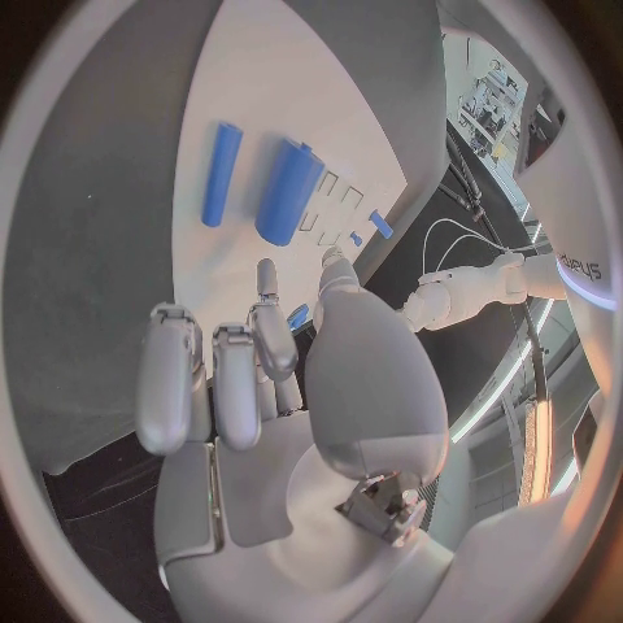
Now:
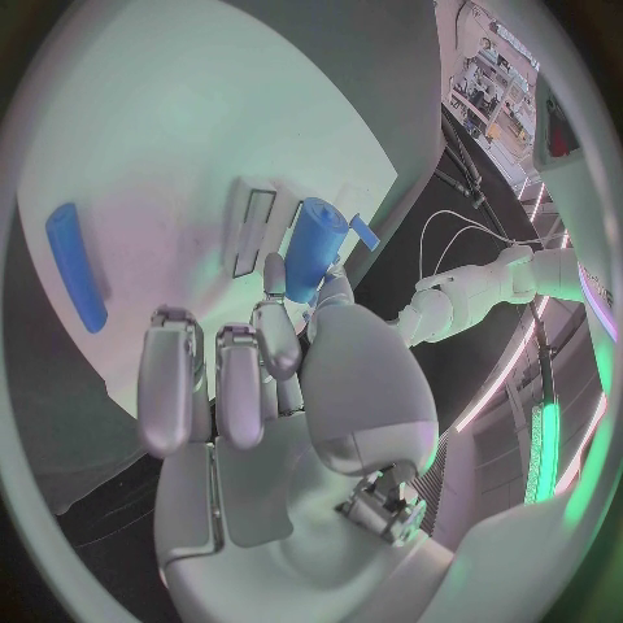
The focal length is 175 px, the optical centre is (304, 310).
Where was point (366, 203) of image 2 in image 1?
[383, 201]
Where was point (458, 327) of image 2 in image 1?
[455, 318]
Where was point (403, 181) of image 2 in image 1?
[411, 188]
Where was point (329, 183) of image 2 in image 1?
[361, 180]
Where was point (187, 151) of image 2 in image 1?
[300, 135]
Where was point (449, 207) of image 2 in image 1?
[451, 216]
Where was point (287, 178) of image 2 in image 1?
[340, 170]
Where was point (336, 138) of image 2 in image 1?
[371, 149]
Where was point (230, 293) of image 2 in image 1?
[287, 248]
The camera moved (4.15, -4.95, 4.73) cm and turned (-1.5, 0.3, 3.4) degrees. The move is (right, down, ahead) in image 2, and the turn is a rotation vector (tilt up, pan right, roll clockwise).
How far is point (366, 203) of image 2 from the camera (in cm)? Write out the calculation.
In image 1: (383, 201)
Lens distortion: too large to triangulate
Depth ≈ 22.9 cm
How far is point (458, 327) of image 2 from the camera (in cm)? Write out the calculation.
In image 1: (455, 318)
Lens distortion: too large to triangulate
Depth ≈ 28.0 cm
